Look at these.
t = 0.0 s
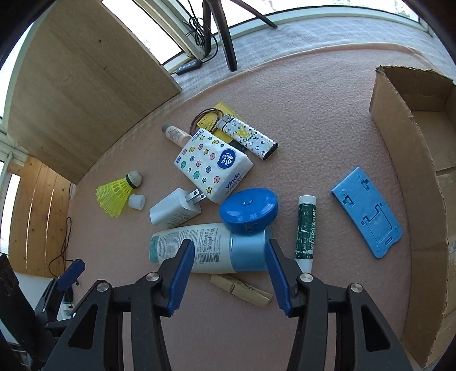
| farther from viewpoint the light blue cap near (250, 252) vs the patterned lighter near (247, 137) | The patterned lighter. |
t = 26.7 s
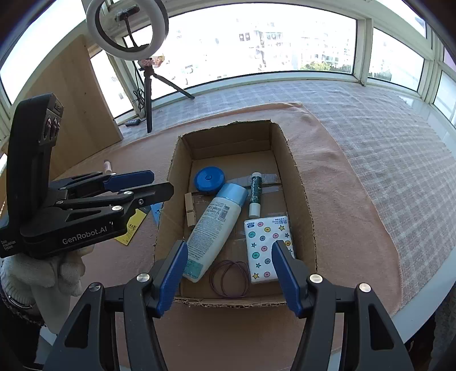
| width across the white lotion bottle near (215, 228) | 4.2 cm. |
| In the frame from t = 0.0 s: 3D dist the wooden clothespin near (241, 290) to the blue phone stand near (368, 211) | 12.6 cm. |
